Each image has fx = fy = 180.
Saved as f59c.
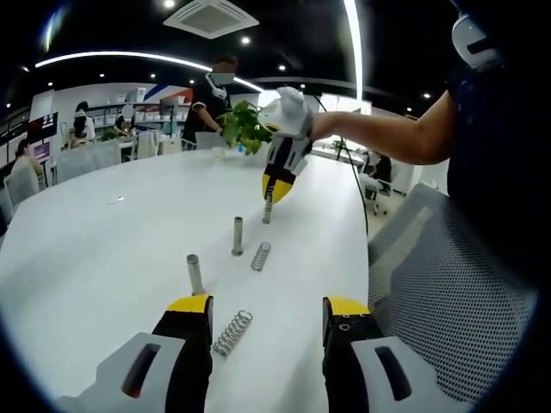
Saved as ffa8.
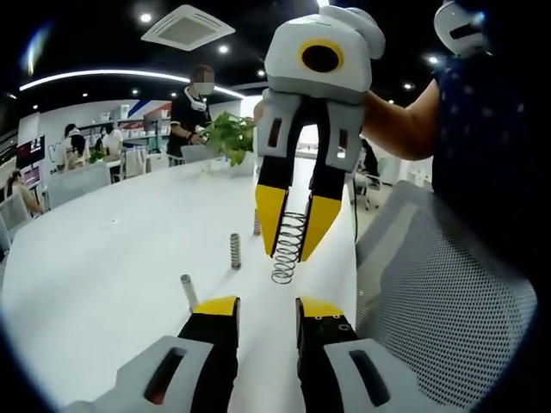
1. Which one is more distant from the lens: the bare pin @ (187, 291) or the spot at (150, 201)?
the spot at (150, 201)
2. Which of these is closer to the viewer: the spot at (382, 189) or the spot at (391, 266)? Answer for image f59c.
the spot at (391, 266)
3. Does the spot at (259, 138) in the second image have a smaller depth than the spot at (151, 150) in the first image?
yes
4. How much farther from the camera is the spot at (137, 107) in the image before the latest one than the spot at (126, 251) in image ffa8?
2.66 m
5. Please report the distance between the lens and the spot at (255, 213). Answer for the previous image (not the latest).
roughly 0.39 m
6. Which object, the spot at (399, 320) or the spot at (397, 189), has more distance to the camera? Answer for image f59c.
the spot at (397, 189)
